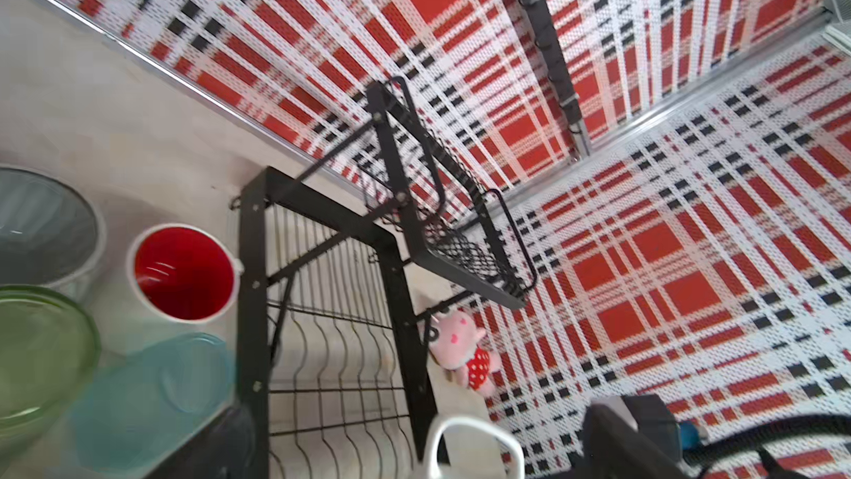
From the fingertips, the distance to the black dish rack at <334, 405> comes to 37.3 centimeters.
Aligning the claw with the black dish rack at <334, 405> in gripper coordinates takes 9.6 centimeters to the left and 28.3 centimeters down.
